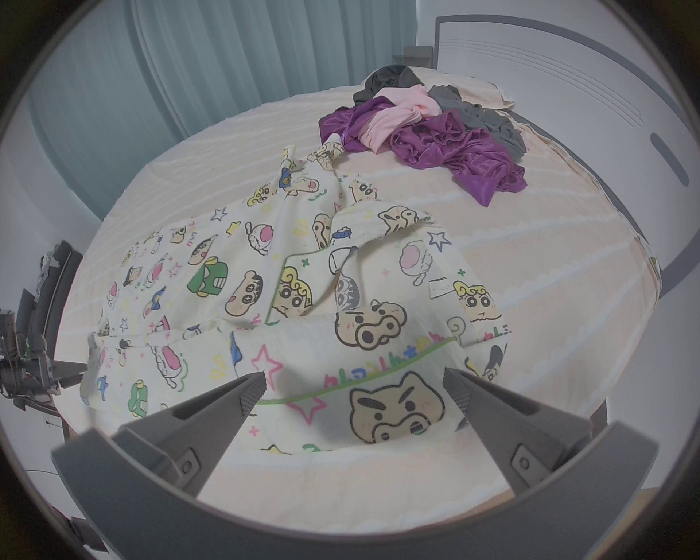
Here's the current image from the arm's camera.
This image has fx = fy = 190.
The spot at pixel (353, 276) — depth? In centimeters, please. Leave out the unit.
16.4
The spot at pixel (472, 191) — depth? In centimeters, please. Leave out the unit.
22.1
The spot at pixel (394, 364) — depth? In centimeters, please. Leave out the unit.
11.8
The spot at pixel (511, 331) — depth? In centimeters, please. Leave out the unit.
13.9
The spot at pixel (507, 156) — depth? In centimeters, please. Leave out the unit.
19.4
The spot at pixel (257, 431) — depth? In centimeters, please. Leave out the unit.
10.8
